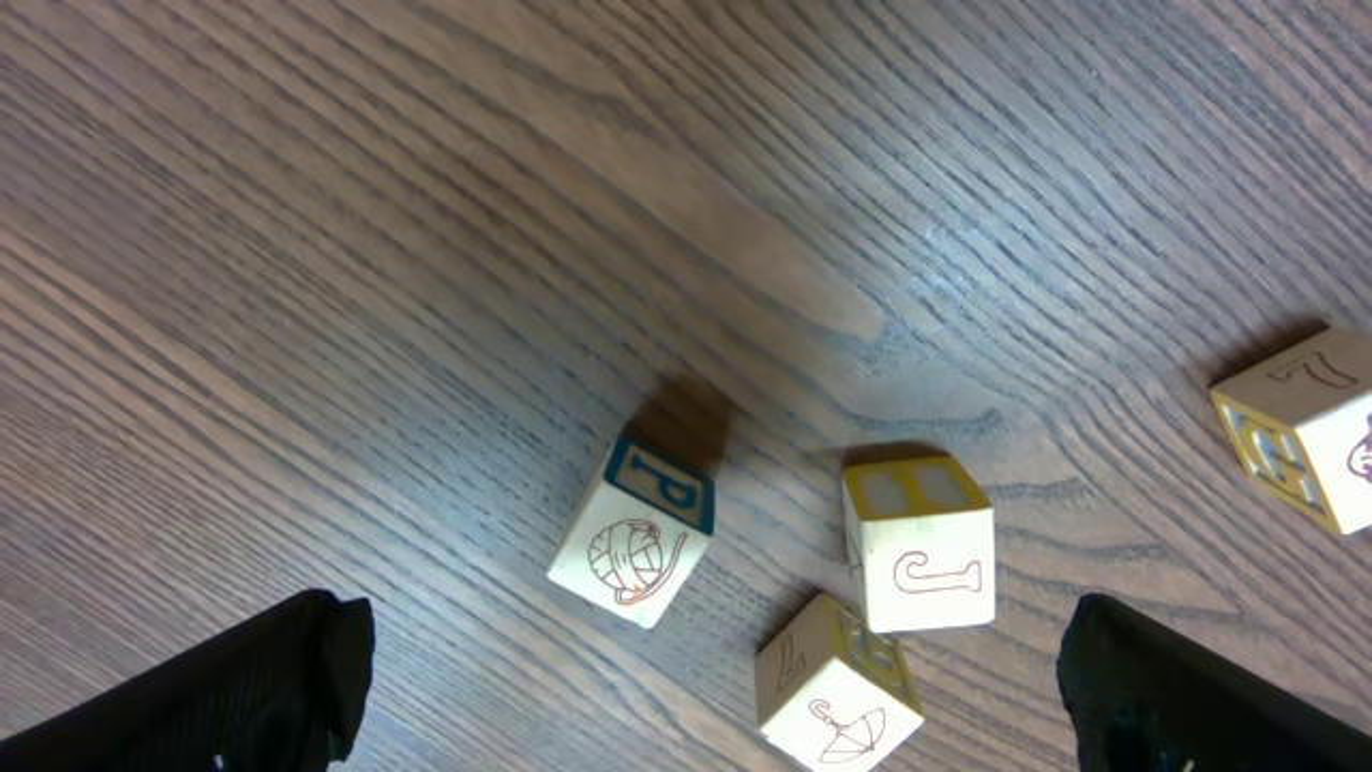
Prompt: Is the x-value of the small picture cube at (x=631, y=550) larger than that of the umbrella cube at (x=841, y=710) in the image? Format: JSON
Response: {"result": "no"}

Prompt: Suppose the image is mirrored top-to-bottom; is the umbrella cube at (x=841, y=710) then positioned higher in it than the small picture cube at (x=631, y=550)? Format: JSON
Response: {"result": "yes"}

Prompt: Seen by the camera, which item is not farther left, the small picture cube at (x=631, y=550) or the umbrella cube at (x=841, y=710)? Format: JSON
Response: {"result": "the umbrella cube"}

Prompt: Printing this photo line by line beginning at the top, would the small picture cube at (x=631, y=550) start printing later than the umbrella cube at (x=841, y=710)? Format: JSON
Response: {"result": "no"}

